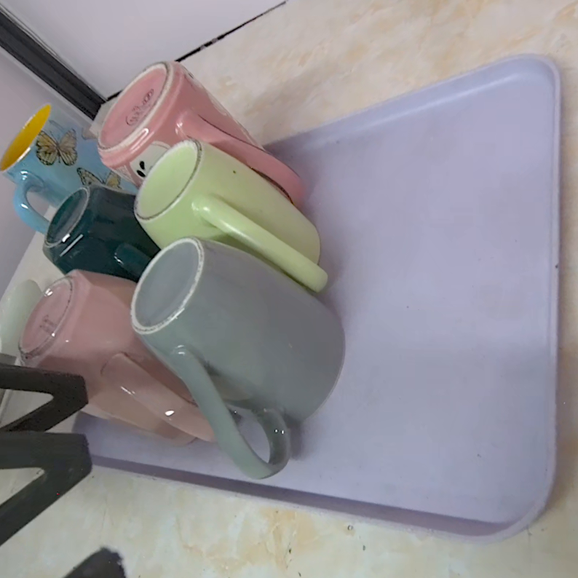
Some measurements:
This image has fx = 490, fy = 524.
(1) How far should the jaws open to grab the grey ceramic mug at (251, 341), in millimetres?
Solution: ~79 mm
(2) Let me know the depth of the blue butterfly mug at (52, 162). Give it in millimetres.
Solution: ~490 mm
(3) What distance is the grey ceramic mug at (251, 341) from the camera at, in millimetres?
Solution: ~252 mm
(4) depth from camera for the pink ceramic mug at (76, 335)
Give it in millimetres.
Solution: ~272 mm
(5) Range to the pale green mug at (202, 196), in millimetres?
Solution: ~285 mm
